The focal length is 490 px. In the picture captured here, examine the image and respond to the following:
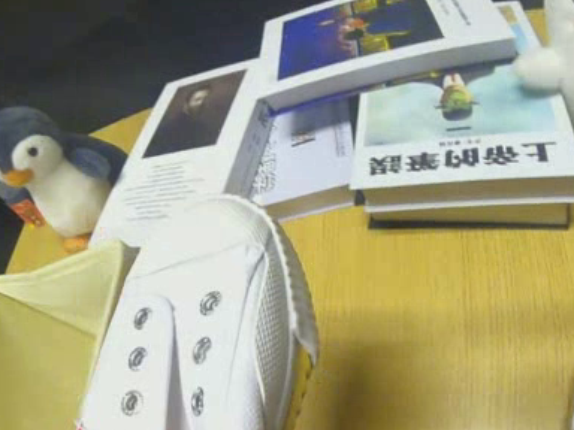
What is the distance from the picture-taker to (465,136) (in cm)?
34.2

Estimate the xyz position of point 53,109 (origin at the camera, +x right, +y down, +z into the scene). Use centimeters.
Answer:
(-45.0, -26.0, 88.2)

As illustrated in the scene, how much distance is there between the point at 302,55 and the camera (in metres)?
0.46

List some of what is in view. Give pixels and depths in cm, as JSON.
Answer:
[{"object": "small penguin plush", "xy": [48, 166], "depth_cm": 51.1}, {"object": "open cream fabric storage box", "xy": [12, 406], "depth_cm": 34.9}, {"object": "wooden table", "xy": [459, 391], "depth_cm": 30.3}, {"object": "white canvas shoe", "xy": [183, 376], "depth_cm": 13.7}]

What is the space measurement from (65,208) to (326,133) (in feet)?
1.05

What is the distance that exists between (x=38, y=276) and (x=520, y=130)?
379 millimetres

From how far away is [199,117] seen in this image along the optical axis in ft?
1.78

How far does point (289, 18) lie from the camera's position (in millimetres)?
524

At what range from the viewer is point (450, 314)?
34.6cm

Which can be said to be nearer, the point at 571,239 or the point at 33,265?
the point at 571,239

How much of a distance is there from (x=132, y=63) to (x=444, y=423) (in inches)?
29.91

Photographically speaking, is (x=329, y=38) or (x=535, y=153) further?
(x=329, y=38)

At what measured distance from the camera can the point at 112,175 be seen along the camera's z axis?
0.56 meters

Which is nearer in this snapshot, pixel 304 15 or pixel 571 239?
pixel 571 239

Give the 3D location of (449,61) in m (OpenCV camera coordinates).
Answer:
(0.136, -0.152, 0.381)

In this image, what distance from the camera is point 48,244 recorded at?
70.7cm

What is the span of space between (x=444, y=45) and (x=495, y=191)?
15.0 cm

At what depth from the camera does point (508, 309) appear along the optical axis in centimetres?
32.6
